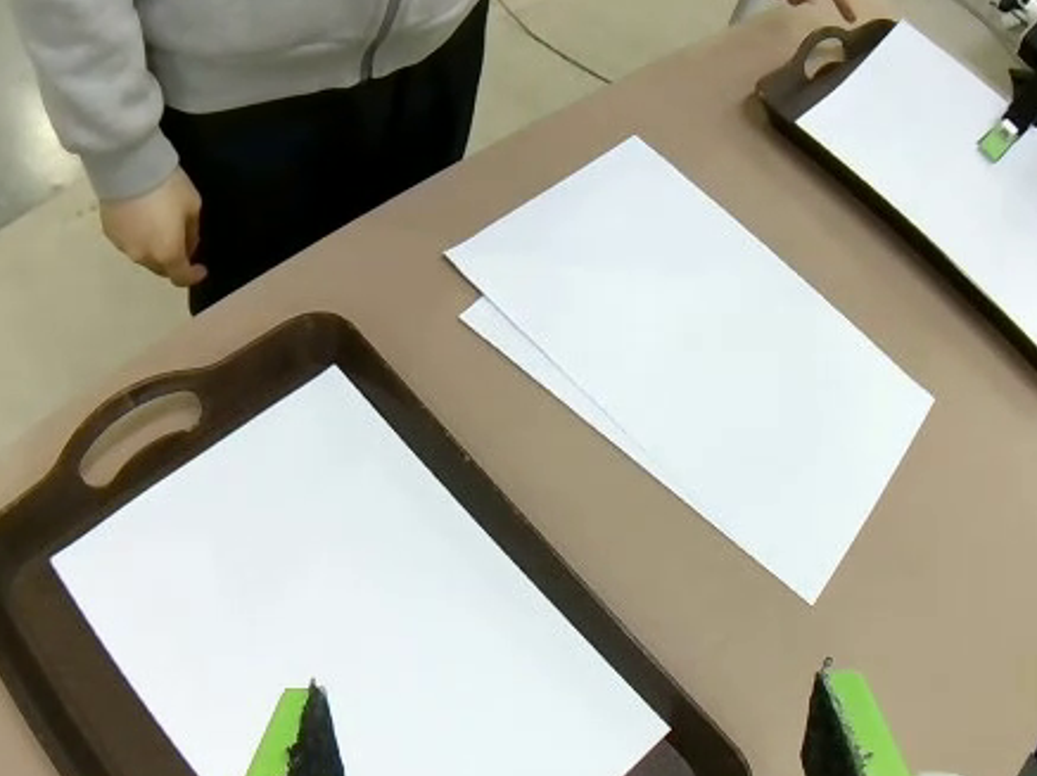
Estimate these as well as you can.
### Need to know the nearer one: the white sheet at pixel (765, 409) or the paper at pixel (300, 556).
The paper, it seems.

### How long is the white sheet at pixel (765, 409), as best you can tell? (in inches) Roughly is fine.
It comes to about 13 in.

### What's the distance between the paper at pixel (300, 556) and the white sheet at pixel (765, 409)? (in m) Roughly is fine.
My estimate is 0.32 m.

